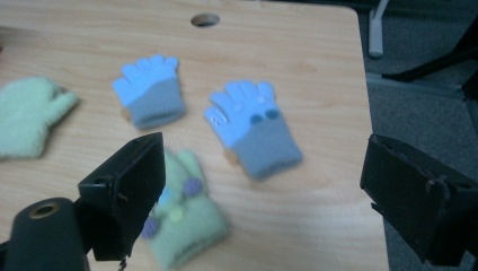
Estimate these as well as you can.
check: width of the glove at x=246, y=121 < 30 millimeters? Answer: No.
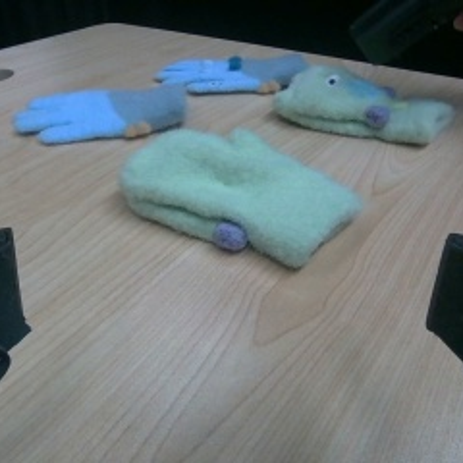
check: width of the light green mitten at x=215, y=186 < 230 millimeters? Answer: Yes.
